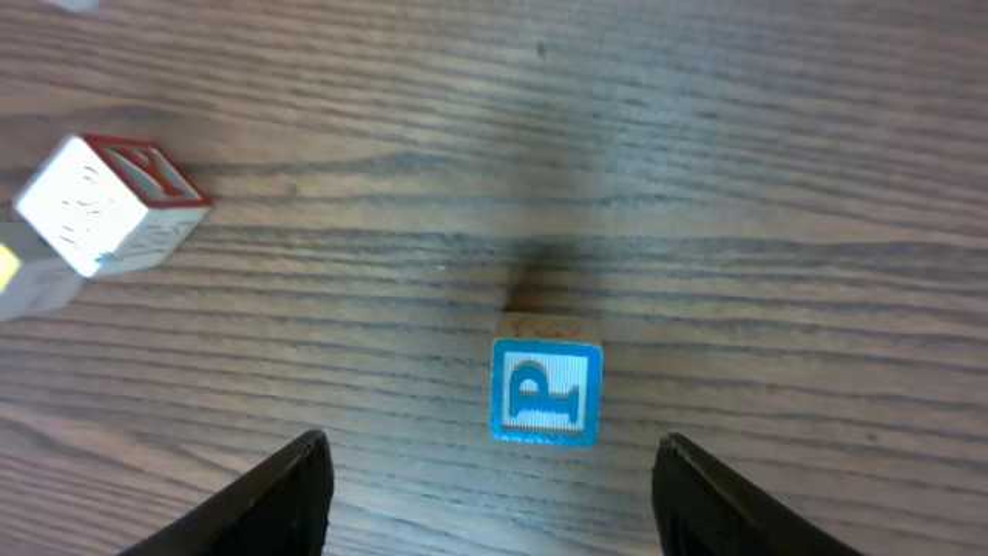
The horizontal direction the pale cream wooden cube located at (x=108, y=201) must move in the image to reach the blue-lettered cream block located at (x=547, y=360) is right.
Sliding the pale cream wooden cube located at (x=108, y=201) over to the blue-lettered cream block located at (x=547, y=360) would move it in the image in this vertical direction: down.
